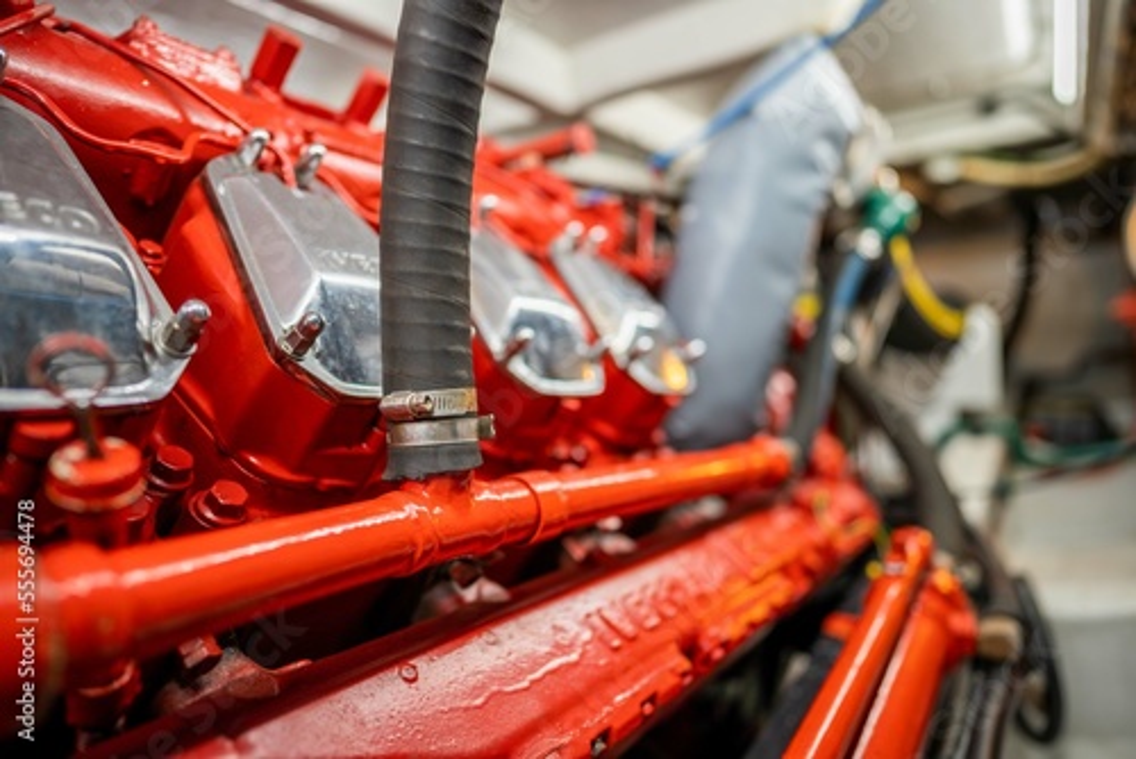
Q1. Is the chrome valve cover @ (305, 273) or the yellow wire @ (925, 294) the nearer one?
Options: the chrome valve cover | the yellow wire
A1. the chrome valve cover

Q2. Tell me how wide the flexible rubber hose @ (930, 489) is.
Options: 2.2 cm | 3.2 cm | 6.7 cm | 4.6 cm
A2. 4.6 cm

